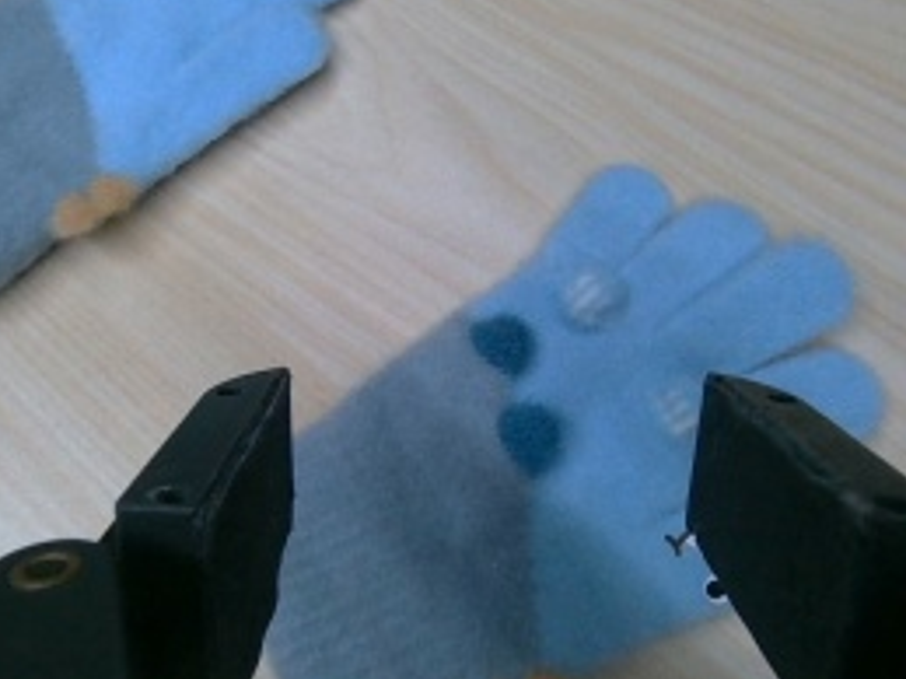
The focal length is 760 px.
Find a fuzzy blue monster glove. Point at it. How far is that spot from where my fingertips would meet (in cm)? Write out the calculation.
Where the fingertips would meet: pixel (478, 411), depth ≈ 11.2 cm
Fuzzy blue monster glove: pixel (442, 575), depth ≈ 13.6 cm
Forward = object depth − fingertip depth = 13.6 − 11.2 = 2.4 cm
Right of the fingertips ≈ -0.5 cm
Down from the fingertips ≈ 3.1 cm
Straight-line distance = √(forward² + right² + down²) = √(2.4² + (-0.5)² + 3.1²) = 4.0 cm
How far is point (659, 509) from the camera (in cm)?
14.0
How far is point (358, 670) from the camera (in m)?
0.132
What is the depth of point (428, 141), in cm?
18.0
